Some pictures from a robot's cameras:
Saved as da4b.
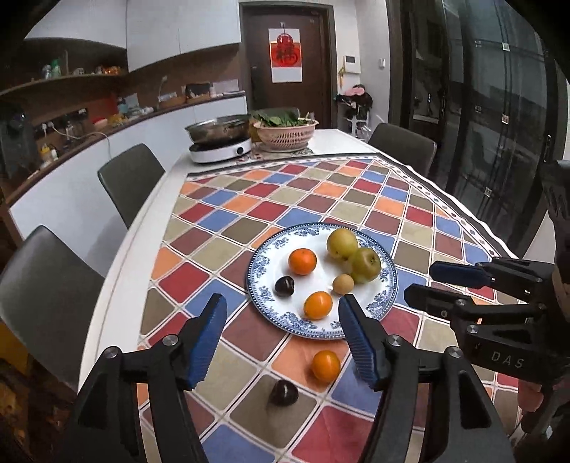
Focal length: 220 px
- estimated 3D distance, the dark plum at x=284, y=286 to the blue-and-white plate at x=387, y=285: 14cm.
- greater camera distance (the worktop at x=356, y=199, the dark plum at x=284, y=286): The worktop.
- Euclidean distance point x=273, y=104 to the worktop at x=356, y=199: 206cm.
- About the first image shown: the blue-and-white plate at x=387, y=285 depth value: 27cm.
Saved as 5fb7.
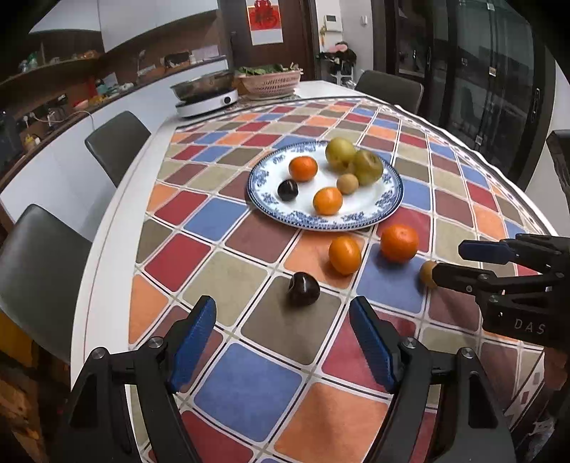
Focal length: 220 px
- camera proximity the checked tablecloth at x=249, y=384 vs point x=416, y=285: The checked tablecloth at x=249, y=384.
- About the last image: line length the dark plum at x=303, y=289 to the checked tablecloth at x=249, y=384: 9cm.
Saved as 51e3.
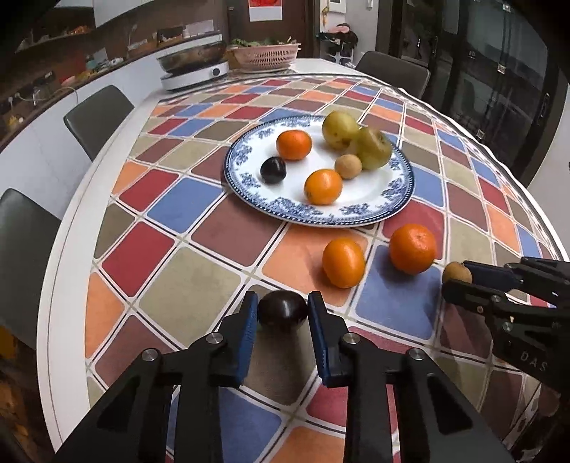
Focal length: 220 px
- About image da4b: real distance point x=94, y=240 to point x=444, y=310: 121cm.
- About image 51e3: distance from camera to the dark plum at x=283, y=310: 11cm.
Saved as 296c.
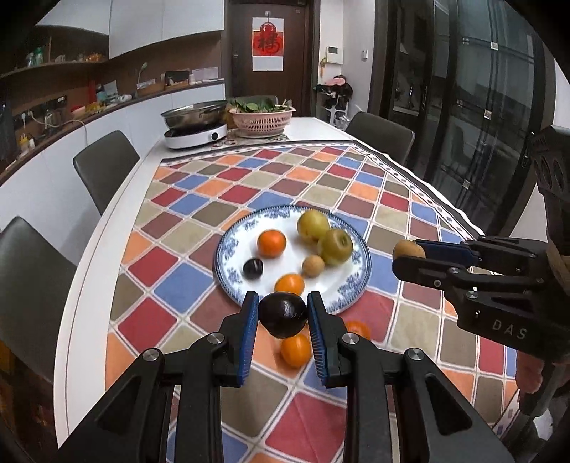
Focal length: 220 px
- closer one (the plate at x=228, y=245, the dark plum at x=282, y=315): The dark plum.
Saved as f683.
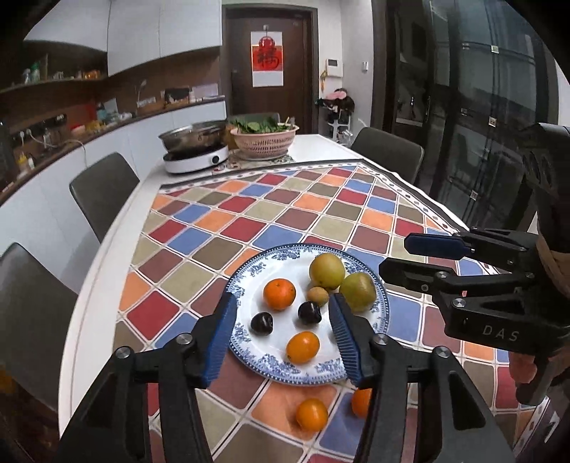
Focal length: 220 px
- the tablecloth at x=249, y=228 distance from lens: 41cm.
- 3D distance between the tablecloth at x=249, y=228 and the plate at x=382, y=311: 28cm.
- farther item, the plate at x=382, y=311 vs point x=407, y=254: Point x=407, y=254.
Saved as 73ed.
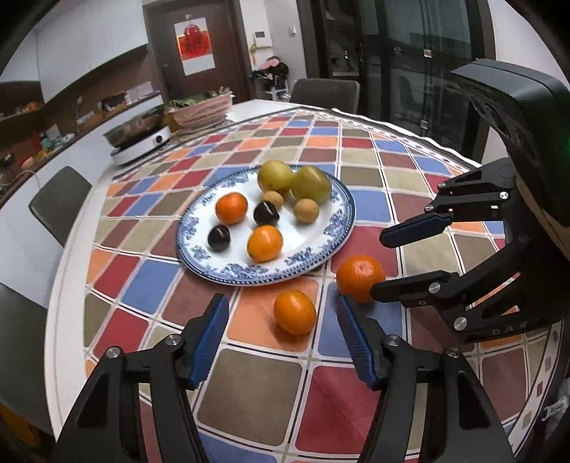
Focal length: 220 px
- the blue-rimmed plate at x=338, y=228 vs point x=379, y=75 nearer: The blue-rimmed plate at x=338, y=228.
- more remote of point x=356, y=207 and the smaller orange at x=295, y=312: Point x=356, y=207.
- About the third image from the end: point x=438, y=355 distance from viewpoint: 19cm.
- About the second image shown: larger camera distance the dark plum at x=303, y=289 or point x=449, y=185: Point x=449, y=185.
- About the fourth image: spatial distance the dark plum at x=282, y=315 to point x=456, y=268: 11cm.
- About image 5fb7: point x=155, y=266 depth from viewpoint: 23cm.
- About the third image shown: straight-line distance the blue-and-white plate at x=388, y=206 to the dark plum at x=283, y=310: 13cm.
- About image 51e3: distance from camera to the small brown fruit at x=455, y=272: 12cm.
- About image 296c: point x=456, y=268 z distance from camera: 10cm.
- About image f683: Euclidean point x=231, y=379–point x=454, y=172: 160cm.
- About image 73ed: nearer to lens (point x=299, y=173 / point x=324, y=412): Point x=324, y=412.
